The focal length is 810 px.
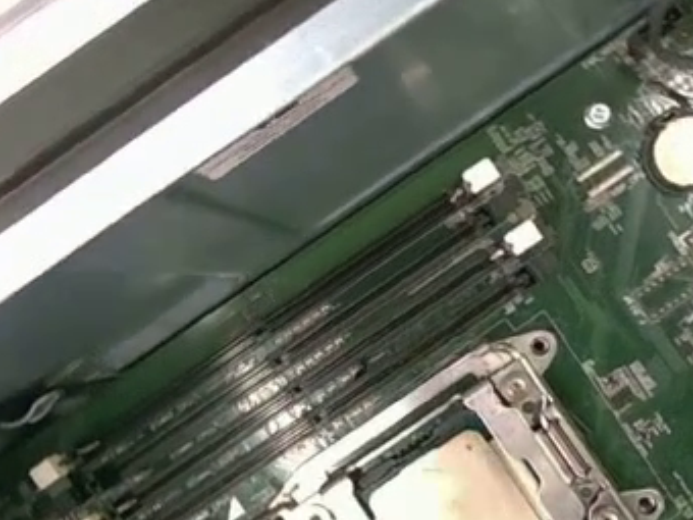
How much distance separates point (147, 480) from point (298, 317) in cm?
6.6

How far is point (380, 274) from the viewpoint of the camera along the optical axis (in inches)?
9.37

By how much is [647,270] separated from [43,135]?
182 mm

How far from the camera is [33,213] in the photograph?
9.6 cm

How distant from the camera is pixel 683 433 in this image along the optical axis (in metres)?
0.226

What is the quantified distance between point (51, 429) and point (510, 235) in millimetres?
148

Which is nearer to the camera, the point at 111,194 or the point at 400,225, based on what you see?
the point at 111,194

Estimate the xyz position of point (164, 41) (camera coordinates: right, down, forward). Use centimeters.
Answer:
(-2.0, -2.4, 9.3)

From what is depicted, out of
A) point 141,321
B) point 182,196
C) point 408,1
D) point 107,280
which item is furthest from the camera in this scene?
point 141,321

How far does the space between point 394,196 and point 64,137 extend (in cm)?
15.0

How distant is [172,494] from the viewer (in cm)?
24.4

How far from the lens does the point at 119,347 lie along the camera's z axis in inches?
9.30

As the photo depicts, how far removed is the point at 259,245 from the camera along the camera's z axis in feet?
0.697

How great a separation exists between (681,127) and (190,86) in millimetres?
173

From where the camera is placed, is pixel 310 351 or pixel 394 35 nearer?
pixel 394 35

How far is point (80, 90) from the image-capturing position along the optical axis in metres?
0.095

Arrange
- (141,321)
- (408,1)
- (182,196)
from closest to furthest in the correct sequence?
(408,1), (182,196), (141,321)

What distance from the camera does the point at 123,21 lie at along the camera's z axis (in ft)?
0.309

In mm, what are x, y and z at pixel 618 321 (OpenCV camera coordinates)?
(79, 18, 229)

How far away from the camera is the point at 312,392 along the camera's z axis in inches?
9.46

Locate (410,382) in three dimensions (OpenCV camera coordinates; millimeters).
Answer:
(19, 36, 236)

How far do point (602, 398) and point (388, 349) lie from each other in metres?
0.064

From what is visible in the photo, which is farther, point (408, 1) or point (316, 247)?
point (316, 247)
